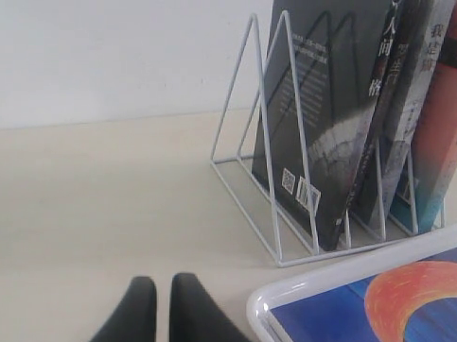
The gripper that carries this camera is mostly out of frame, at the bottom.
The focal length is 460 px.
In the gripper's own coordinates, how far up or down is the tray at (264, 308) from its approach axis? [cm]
13.0 cm down
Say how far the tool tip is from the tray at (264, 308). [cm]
25.8 cm
